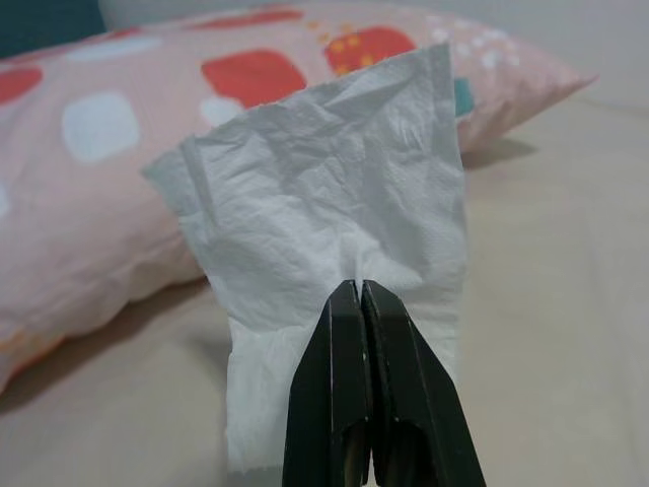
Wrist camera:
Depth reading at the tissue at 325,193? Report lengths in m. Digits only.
0.130

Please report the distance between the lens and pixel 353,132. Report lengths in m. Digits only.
0.124

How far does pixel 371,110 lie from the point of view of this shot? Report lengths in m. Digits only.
0.121

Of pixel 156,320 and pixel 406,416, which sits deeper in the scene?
pixel 156,320

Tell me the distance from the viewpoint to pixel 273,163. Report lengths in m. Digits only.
0.128

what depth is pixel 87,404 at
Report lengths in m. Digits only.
0.221

